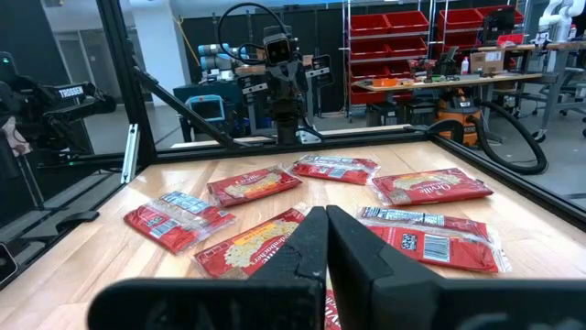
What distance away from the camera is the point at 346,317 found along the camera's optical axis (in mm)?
78

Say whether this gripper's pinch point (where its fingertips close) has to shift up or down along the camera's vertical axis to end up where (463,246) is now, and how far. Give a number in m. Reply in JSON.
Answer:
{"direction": "down", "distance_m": 0.073}

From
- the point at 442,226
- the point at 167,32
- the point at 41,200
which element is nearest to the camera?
the point at 442,226

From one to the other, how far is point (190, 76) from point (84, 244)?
4.507 m

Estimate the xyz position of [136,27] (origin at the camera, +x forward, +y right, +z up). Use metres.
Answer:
(4.363, -2.330, 2.058)

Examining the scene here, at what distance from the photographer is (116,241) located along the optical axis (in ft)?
1.379

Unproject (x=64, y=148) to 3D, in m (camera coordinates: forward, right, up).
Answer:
(0.711, -0.554, 0.046)

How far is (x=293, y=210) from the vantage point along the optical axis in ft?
1.458

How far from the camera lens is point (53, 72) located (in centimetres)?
264.2

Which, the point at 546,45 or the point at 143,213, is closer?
the point at 143,213

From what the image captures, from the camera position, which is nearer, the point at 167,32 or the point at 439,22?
the point at 439,22

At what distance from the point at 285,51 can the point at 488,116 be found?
10.522 feet

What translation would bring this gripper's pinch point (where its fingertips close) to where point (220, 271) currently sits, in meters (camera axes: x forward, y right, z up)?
(0.221, -0.093, -0.098)

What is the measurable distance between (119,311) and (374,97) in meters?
3.409

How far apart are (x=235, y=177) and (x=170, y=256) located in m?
0.222

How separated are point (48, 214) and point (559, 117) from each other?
533.3 cm

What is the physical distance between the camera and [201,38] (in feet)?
12.834

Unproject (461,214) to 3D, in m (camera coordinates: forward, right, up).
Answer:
(0.420, 0.238, -0.068)

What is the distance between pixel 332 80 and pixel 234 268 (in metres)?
0.404

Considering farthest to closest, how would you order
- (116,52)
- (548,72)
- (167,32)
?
(167,32) > (548,72) > (116,52)

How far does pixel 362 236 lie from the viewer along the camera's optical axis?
3.10 inches

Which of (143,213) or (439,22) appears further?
(439,22)

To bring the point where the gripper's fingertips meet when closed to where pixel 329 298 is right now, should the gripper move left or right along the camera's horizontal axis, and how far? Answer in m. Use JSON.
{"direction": "right", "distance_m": 0.023}

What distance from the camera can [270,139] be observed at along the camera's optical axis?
30.59 inches

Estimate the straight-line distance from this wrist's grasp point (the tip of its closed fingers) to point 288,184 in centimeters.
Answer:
42.7

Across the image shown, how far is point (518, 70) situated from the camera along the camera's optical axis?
3.238 meters

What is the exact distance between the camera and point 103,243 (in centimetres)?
41.8
